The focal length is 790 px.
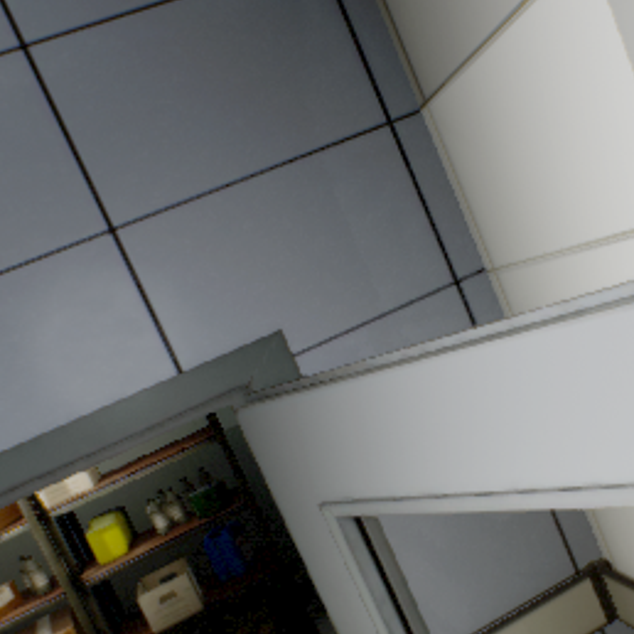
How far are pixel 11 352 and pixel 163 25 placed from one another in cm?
93

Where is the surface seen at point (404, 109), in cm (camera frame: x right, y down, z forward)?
(26, -58, 228)

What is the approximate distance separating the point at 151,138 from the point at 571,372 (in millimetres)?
1393

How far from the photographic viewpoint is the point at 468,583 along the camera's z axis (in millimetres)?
2240

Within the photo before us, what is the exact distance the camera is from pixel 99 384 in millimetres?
2111

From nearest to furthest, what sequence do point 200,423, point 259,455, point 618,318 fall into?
point 618,318 < point 259,455 < point 200,423

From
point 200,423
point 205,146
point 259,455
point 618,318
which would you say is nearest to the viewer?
point 618,318

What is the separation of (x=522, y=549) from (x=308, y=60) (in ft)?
5.05

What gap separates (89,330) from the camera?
6.93ft

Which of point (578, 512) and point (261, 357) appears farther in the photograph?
point (578, 512)

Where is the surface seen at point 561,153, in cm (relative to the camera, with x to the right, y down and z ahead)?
(53, -35, 167)

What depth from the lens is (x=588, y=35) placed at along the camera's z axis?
1436mm

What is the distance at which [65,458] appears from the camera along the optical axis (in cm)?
206

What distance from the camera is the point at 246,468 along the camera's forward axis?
5868 mm

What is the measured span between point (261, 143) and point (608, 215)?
1.00 meters

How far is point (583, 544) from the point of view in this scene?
2.31 meters

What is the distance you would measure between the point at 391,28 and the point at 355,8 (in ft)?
0.38

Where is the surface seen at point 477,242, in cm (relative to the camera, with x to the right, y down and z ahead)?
(48, -21, 227)

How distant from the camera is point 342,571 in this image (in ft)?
6.33

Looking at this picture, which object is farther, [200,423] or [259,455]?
[200,423]

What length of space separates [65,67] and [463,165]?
105 cm

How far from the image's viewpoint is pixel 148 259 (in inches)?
84.6

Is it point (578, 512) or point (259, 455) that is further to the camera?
point (578, 512)
